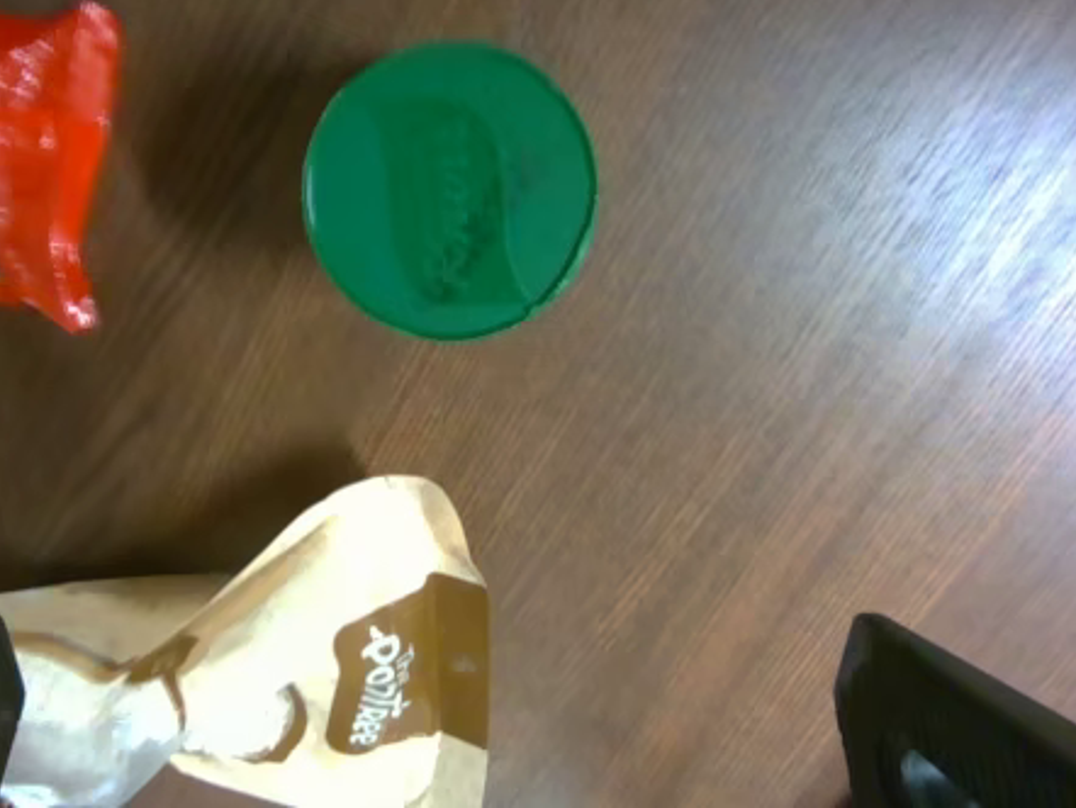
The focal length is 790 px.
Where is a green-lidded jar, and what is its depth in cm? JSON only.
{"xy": [451, 191], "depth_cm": 17.4}
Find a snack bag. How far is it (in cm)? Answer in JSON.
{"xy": [288, 677], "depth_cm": 23.5}
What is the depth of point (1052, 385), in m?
0.268
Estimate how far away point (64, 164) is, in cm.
23.9
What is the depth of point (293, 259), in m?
0.263
